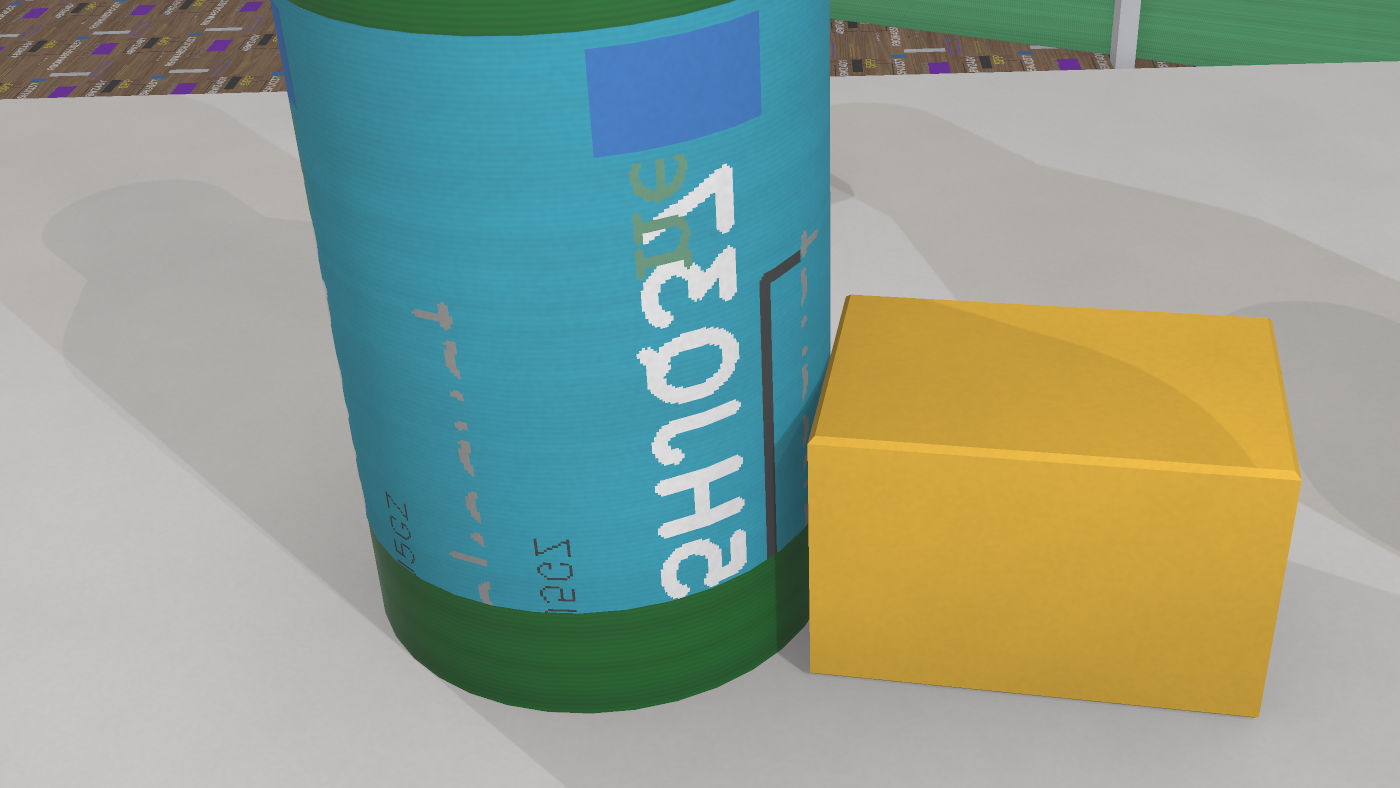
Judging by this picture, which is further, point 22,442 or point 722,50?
point 22,442

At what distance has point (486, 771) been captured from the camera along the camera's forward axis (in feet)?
0.60

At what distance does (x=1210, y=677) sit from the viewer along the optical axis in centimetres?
18.3

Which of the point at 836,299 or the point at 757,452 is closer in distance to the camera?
the point at 757,452

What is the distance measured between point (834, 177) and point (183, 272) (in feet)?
0.40

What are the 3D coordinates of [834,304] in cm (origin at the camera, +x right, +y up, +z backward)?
(2.2, 1.5, -27.1)

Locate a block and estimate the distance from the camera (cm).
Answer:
(1051, 502), 17.5 cm

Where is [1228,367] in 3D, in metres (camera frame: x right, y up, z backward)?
(0.059, 0.003, -0.185)

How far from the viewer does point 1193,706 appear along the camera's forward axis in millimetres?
186

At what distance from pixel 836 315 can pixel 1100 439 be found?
98 mm

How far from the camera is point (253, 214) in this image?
31.1 cm

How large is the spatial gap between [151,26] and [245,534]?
3023mm

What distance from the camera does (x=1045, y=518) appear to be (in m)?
0.18

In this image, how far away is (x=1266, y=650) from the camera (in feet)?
0.59

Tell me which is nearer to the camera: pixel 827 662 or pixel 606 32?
pixel 606 32

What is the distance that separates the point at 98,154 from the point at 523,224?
8.38 inches

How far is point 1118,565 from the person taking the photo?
0.18 meters

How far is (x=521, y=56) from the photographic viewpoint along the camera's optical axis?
14.9 centimetres
